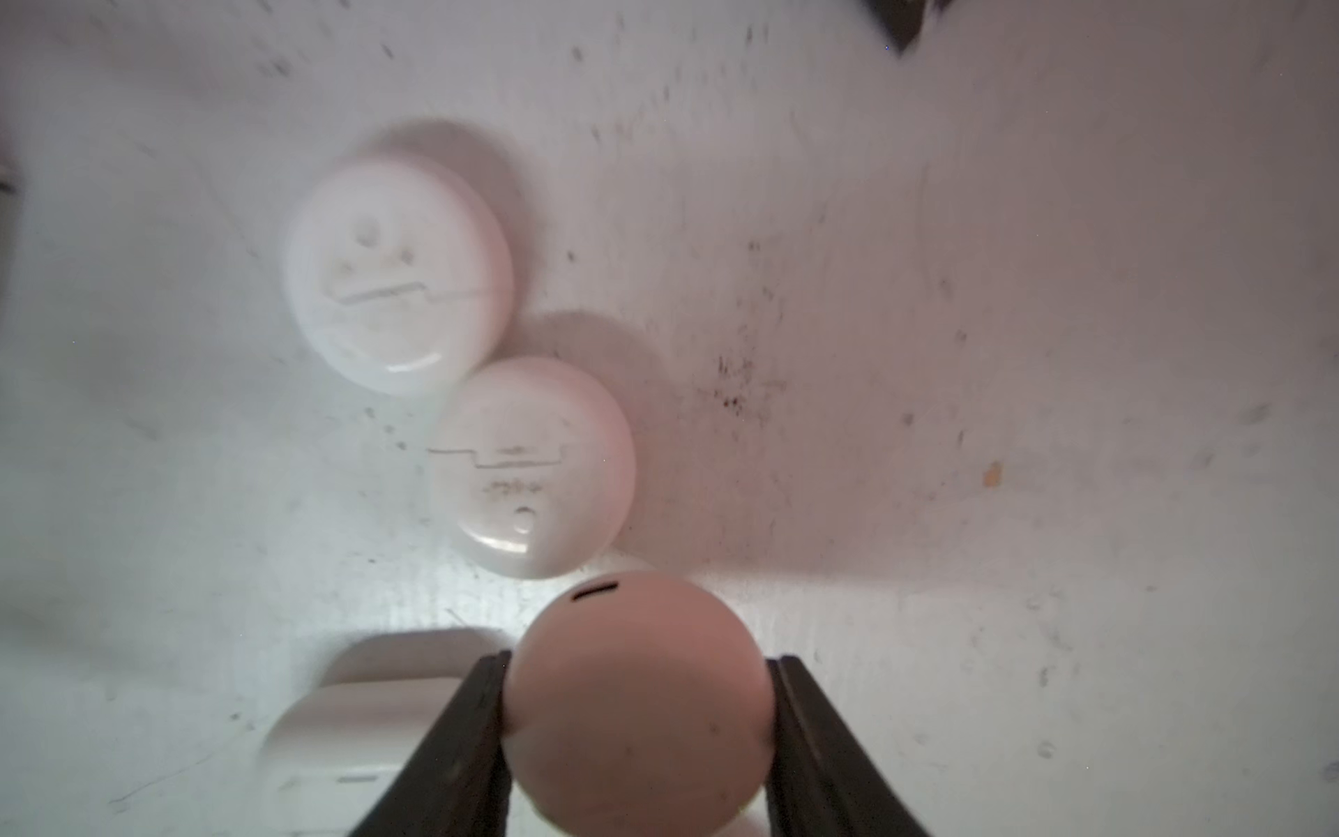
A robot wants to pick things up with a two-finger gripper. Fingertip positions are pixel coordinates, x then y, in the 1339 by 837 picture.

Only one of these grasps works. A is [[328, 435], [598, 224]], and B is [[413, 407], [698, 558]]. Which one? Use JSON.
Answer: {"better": "A", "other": "finger_hits_object"}

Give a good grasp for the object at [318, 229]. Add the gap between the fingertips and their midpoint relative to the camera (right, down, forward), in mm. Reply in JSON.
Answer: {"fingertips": [[390, 502], [587, 239]], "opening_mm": 80, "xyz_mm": [-40, -9, 116]}

